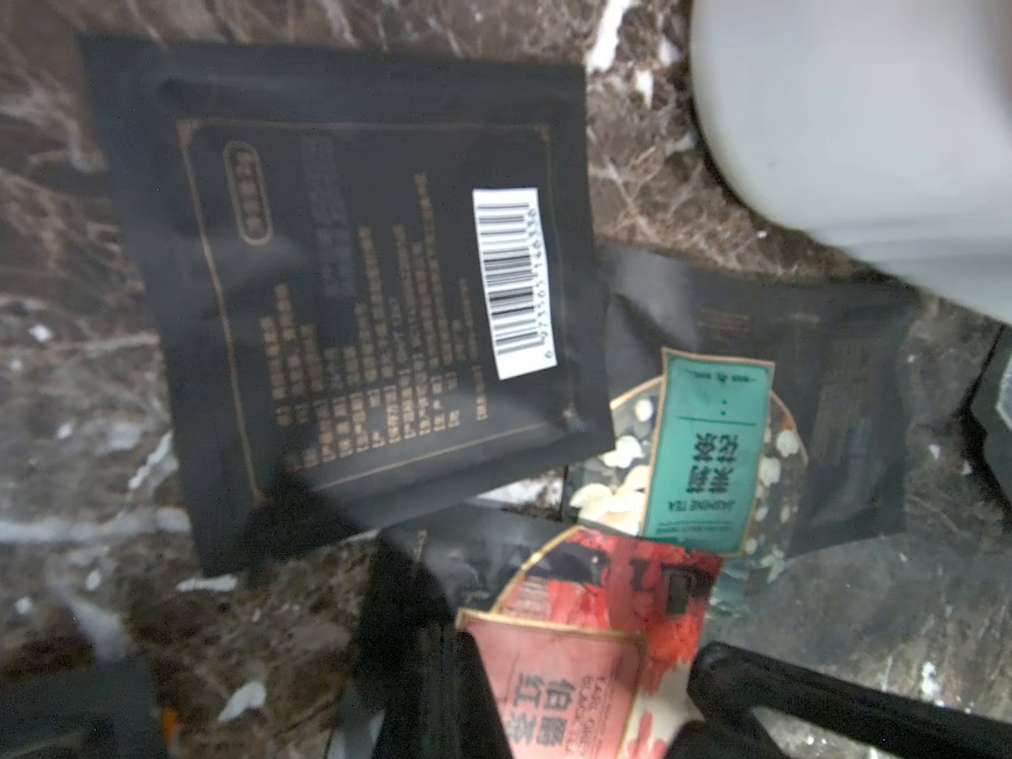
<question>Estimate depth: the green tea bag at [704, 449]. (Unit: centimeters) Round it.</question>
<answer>11 centimeters</answer>
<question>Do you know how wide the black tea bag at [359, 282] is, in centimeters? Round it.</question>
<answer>9 centimeters</answer>
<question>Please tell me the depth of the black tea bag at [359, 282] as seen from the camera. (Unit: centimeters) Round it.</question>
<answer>8 centimeters</answer>
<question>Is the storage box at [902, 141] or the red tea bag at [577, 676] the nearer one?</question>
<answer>The storage box</answer>
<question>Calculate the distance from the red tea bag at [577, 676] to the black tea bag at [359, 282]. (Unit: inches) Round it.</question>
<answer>4 inches</answer>
